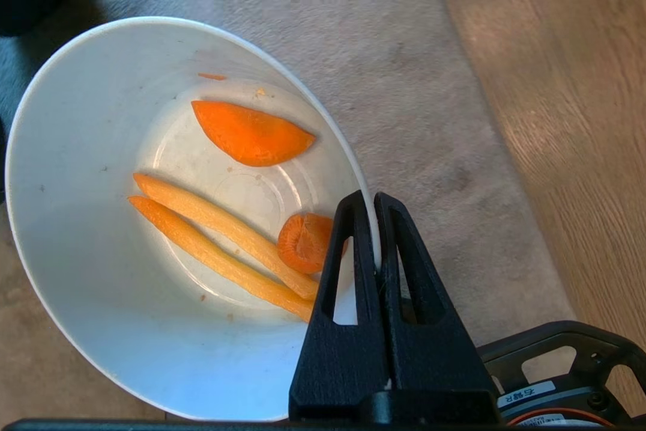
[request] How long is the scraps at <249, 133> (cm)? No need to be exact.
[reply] 4 centimetres
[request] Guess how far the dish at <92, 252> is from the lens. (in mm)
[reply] 142 millimetres
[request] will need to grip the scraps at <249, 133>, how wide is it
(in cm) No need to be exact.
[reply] 2 centimetres
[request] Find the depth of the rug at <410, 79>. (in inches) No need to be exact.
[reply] 28 inches
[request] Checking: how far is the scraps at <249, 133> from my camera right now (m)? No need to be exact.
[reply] 0.13 metres
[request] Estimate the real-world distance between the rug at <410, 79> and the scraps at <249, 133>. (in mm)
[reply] 629 millimetres
